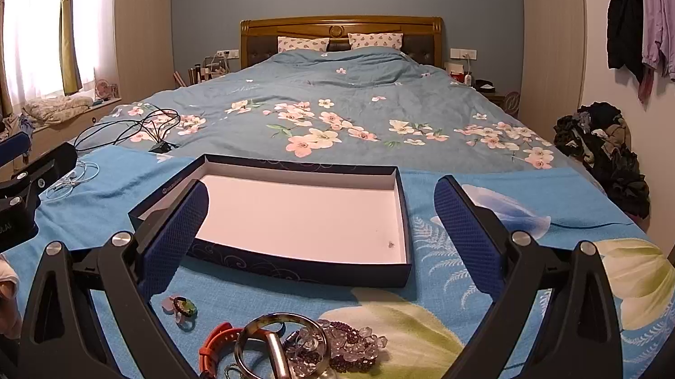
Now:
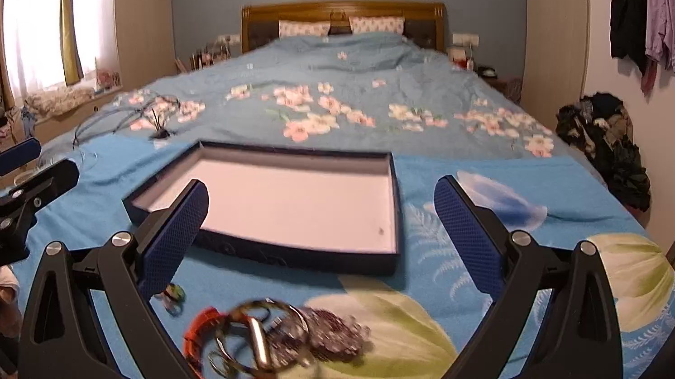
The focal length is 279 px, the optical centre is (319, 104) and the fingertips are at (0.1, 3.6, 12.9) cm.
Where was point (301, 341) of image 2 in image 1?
[318, 354]
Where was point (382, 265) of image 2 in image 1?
[393, 277]
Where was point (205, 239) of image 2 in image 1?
[214, 253]
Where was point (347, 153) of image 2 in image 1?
[352, 167]
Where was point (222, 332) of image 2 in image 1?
[240, 348]
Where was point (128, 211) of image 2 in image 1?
[133, 224]
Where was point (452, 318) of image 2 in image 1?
[464, 326]
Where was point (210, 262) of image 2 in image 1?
[221, 277]
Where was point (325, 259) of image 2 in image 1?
[337, 272]
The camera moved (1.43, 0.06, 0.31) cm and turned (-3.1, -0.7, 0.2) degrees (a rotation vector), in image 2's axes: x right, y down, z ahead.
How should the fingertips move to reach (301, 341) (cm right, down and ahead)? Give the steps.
Match in image 1: (318, 354)
Lens distortion: too large to triangulate
Depth ~ 14.6 cm
Right of the camera ~ -1.3 cm
Down from the camera ~ 17.2 cm
From the fingertips = (right, down, depth) - fingertips = (-1.3, 17.2, 14.6) - (0.1, 3.6, 12.9) = (-1.4, 13.6, 1.7) cm
If I closed now, would that point be between the fingertips? no
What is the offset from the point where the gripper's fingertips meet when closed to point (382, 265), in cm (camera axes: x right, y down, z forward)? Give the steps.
Match in image 1: (393, 277)
Lens distortion: too large to triangulate
Depth ~ 20.2 cm
Right of the camera ~ 5.3 cm
Down from the camera ~ 13.6 cm
From the fingertips = (right, down, depth) - fingertips = (5.3, 13.6, 20.2) - (0.1, 3.6, 12.9) = (5.2, 10.0, 7.3) cm
If I closed now, would that point be between the fingertips? no
